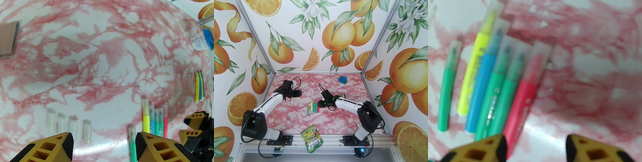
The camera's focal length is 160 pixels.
Input: What distance is the spot at pixel <626, 140> from the camera at? (in millimetres) Reply in plain English.
Output: 120 millimeters or so.
Input: What's the depth to the red pen at <523, 105>? (in millimetres) Reply in plain English.
Output: Its depth is about 134 millimeters.
Input: What is the distance between the camera and the spot at pixel <543, 16>? (in millimetres) Reply in plain English.
Output: About 133 millimeters from the camera.
Input: Determine whether the spot at pixel <461, 85> or the spot at pixel <566, 22> is closer to the camera. Reply in plain English.
Output: The spot at pixel <566, 22>, it seems.
Input: Find the distance between the spot at pixel <523, 25> and the camera. (in millimetres) Reply in plain English.
Output: 139 millimeters, roughly.
Input: i need the depth for the spot at pixel <472, 85>
(in millimetres) Reply in plain English.
Output: It's roughly 150 millimeters from the lens.
